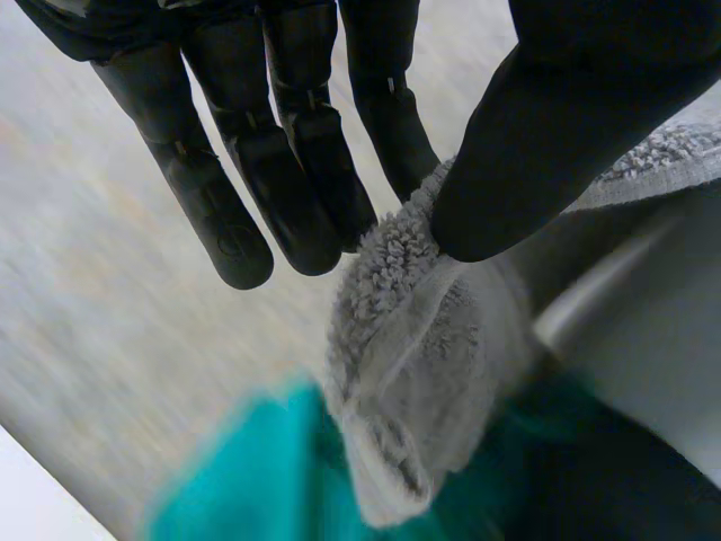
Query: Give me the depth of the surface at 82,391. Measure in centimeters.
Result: 51.4
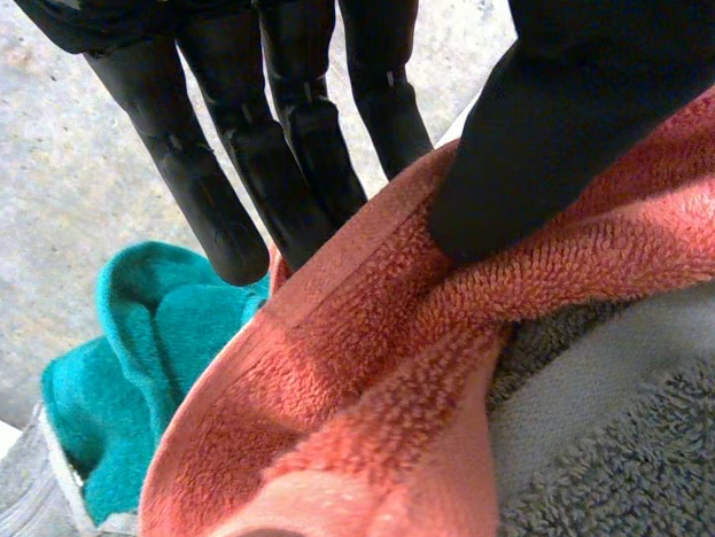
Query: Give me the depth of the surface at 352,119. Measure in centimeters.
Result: 58.5
